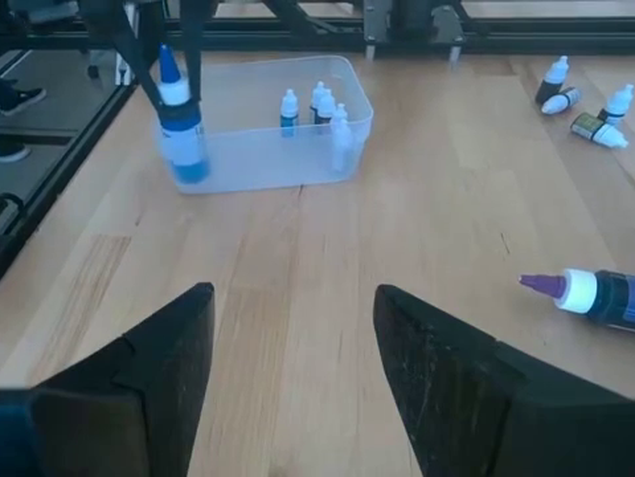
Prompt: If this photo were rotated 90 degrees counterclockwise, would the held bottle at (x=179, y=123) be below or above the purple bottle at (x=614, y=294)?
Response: below

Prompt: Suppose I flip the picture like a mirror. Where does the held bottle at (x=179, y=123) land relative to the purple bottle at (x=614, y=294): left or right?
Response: right

